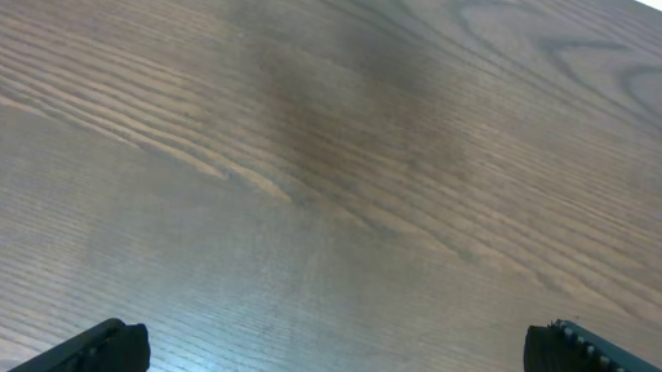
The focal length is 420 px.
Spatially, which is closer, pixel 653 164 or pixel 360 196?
pixel 360 196

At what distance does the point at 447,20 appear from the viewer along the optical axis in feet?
1.427

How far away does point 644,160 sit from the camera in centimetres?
43.1

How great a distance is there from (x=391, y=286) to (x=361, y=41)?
0.236 m

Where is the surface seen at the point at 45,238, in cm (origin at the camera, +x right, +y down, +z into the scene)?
(-23.2, 4.3, 34.1)

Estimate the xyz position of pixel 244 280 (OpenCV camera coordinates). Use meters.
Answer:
(-0.073, 0.080, 0.354)

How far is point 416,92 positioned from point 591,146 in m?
0.193

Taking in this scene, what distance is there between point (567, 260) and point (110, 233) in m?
0.415

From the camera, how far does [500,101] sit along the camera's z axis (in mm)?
423

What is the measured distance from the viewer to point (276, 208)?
37.1 cm

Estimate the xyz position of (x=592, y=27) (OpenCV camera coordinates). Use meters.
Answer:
(0.290, -0.175, 0.458)

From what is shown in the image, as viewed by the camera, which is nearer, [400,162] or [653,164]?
[400,162]

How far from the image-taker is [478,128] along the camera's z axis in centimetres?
41.3

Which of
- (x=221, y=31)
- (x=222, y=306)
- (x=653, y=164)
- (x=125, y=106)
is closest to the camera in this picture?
(x=222, y=306)

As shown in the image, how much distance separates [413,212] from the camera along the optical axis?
1.267ft

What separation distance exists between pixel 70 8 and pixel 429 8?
0.342 m

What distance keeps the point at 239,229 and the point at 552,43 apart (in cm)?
38.0

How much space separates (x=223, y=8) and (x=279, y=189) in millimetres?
184

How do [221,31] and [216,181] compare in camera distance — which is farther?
[221,31]

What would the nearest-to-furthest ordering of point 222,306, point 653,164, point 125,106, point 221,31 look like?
1. point 222,306
2. point 125,106
3. point 221,31
4. point 653,164

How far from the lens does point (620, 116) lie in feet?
1.440

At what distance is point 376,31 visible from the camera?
42.1 centimetres

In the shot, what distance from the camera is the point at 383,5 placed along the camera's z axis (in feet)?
1.406
